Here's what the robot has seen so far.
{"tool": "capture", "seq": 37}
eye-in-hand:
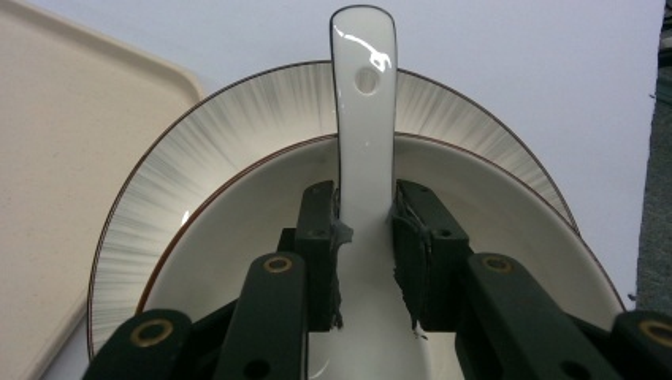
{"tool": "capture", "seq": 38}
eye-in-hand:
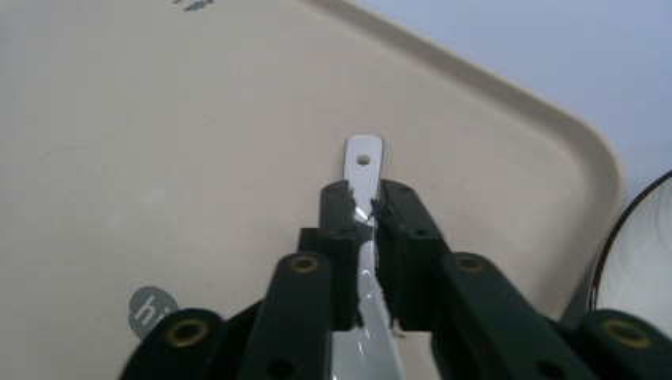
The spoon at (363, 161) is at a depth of 6.4 inches.
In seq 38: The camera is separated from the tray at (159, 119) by 7.2 inches.
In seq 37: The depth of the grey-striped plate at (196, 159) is 5.9 inches.
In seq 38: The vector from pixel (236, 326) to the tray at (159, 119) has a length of 6.2 inches.
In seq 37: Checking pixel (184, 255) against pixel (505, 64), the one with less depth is pixel (184, 255).
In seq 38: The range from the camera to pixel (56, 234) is 6.1 inches.
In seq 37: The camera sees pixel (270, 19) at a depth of 8.3 inches.
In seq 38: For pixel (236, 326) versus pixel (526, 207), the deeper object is pixel (526, 207).
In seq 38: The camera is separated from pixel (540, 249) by 5.5 inches.
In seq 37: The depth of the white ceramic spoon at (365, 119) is 3.1 inches.
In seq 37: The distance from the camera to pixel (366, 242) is 3.6 inches.
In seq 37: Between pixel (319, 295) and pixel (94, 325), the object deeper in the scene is pixel (94, 325).
